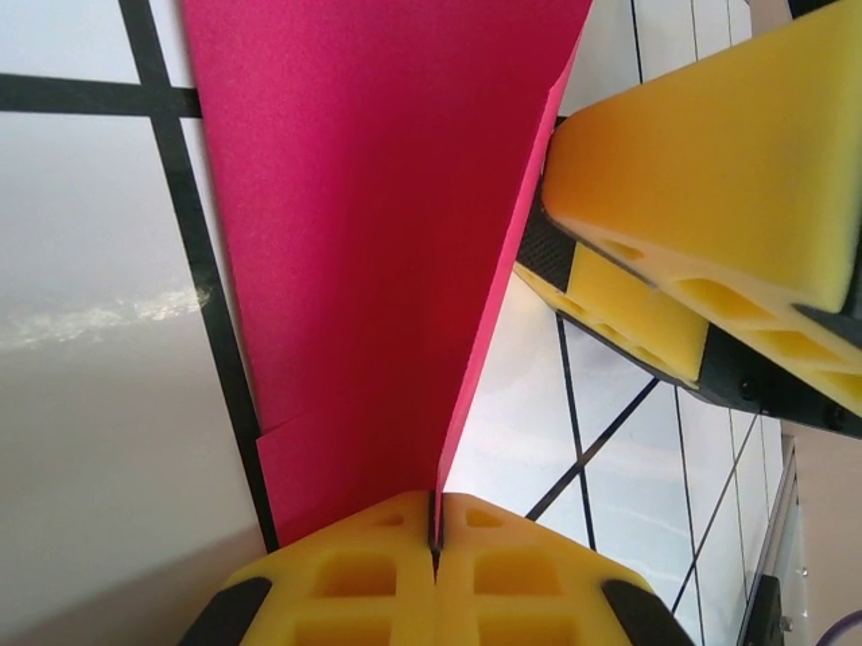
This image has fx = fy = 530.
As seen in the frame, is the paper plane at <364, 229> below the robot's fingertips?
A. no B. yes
A
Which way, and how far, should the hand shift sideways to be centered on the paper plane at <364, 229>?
1.2 cm to the left
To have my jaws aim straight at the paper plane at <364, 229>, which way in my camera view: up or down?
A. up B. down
A
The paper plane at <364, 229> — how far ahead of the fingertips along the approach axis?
1.4 cm
